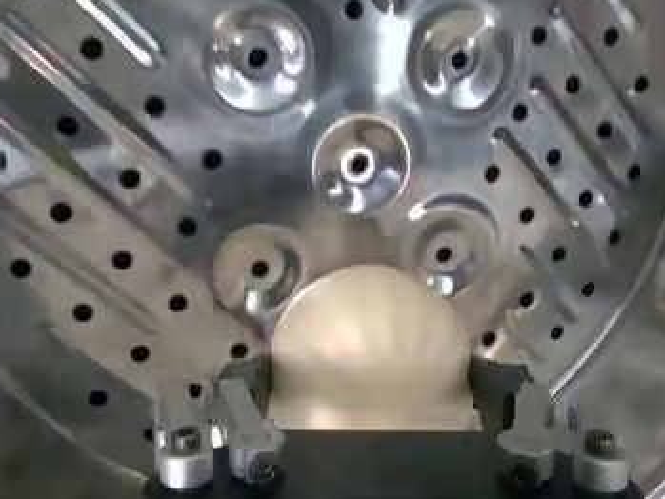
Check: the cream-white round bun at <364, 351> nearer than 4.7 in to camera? No.
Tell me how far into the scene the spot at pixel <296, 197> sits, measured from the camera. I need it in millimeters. About 216 mm.
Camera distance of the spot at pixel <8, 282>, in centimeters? About 19.5 cm.
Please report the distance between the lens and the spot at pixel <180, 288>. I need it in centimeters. About 21.4 cm.
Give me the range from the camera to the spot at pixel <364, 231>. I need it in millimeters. About 227 mm.
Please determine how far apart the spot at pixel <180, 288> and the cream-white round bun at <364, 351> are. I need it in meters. About 0.067 m.
